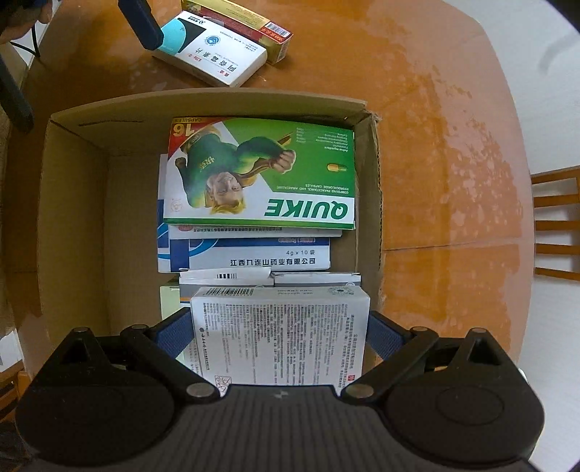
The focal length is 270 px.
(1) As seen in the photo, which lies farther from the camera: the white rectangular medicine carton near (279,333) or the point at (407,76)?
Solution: point at (407,76)
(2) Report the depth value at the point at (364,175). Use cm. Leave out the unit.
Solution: 17
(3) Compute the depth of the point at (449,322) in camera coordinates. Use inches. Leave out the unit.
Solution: 12
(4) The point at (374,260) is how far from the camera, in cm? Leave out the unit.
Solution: 17
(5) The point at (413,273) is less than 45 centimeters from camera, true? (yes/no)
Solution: Yes.
